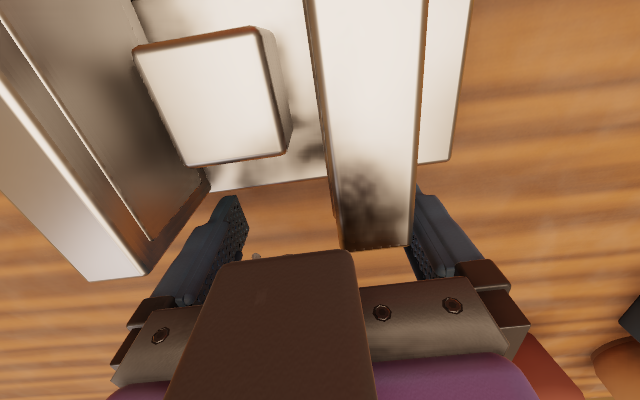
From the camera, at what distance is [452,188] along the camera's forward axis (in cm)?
19.2

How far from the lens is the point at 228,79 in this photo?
3.70 inches

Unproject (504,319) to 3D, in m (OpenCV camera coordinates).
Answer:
(0.051, 0.033, 0.068)

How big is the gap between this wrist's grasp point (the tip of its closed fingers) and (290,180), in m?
0.022

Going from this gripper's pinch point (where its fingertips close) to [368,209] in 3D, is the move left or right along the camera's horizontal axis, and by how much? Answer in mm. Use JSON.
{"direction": "right", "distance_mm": 19}

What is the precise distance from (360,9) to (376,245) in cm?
7.2

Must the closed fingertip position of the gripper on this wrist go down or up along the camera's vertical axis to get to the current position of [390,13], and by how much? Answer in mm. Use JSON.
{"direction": "up", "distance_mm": 43}

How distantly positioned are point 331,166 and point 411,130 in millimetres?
25

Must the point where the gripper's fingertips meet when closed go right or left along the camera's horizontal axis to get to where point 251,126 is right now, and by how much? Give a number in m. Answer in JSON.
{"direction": "left", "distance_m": 0.026}

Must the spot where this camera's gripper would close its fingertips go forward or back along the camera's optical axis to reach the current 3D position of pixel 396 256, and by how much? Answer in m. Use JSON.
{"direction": "forward", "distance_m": 0.072}

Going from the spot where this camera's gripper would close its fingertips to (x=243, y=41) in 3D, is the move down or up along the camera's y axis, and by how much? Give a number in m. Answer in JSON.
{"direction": "up", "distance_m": 0.058}

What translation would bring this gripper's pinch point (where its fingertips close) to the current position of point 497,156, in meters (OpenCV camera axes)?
(0.131, -0.033, 0.020)

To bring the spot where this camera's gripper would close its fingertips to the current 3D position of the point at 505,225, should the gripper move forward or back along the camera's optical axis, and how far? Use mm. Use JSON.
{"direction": "forward", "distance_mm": 54}

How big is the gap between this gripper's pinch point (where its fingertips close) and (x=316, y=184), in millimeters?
33

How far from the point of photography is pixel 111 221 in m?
0.088

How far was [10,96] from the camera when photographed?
0.065 meters

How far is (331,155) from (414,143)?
0.080ft

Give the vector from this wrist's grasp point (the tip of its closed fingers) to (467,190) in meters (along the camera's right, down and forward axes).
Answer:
(0.118, -0.009, 0.035)

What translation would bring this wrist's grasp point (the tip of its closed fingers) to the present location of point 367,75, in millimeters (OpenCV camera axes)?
(15, -33, -96)

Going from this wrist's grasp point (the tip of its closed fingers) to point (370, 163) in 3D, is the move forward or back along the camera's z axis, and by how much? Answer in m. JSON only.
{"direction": "back", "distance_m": 0.083}
